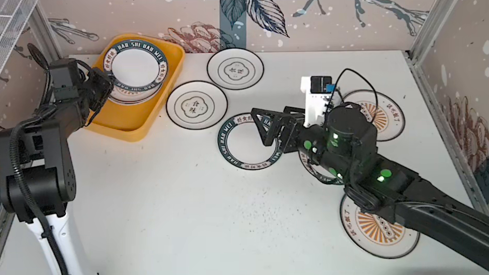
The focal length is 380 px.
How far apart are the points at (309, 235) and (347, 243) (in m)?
0.084
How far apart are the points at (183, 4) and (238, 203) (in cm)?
59.4
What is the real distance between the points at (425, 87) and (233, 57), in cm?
62.1
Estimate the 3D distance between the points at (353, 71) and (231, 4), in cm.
63.7
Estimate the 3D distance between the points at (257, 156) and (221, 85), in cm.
25.9
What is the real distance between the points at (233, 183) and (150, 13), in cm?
56.5
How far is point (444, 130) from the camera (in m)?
1.101
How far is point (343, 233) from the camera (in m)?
0.857
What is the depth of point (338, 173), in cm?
61.0
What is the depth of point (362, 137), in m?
0.540
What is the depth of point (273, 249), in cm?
84.1
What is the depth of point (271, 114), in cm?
66.1
